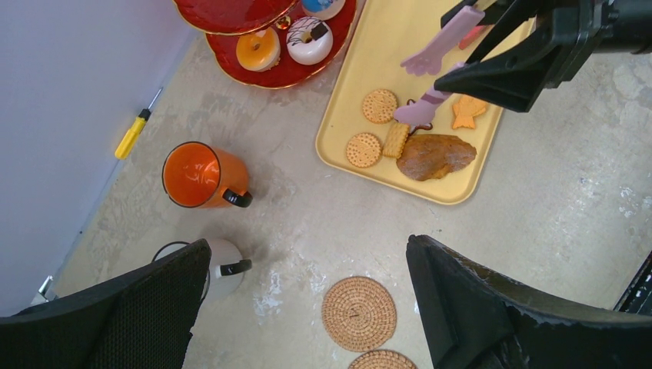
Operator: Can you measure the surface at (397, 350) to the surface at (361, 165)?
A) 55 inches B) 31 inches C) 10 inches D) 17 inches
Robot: C
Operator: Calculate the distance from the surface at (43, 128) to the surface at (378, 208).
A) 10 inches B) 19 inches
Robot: B
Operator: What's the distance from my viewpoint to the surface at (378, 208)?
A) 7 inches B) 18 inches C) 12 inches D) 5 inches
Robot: B
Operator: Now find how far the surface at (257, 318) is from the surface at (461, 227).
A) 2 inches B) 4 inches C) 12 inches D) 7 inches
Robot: C
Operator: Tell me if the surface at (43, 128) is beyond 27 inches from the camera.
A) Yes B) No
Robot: B
